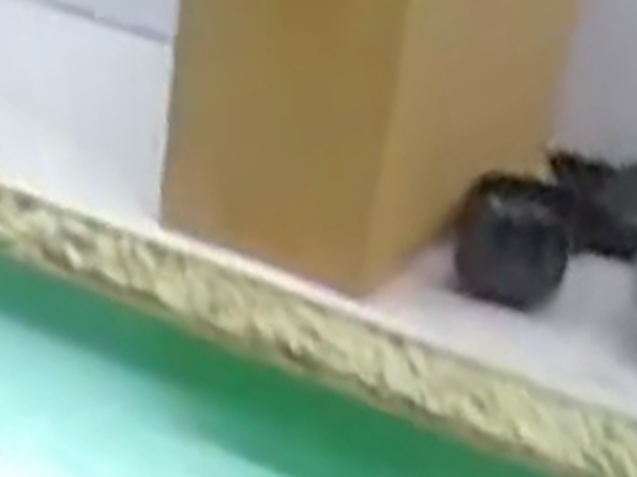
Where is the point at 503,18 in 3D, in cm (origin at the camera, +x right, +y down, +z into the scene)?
(9.6, -11.5, 78.7)

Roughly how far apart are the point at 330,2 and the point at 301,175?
83 millimetres

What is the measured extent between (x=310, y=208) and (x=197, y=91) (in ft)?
0.25

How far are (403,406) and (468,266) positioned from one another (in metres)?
0.11

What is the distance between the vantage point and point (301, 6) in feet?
2.17

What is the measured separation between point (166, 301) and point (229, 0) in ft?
0.45

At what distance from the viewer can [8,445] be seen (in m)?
0.56

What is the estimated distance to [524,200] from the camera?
2.568 ft

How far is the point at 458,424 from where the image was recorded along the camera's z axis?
603 mm

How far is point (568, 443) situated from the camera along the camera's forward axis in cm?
60.0

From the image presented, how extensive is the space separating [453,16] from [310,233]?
155mm

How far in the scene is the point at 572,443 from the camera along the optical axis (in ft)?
1.97

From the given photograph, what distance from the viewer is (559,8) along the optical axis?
79.6cm

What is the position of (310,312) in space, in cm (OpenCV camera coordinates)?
(-0.3, 3.3, 66.7)

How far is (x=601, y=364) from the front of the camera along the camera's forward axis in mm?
661

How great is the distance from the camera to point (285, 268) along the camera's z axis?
702 millimetres

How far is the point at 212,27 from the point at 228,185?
7.5 centimetres

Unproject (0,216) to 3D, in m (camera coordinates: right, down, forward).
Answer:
(-0.153, -0.011, 0.726)
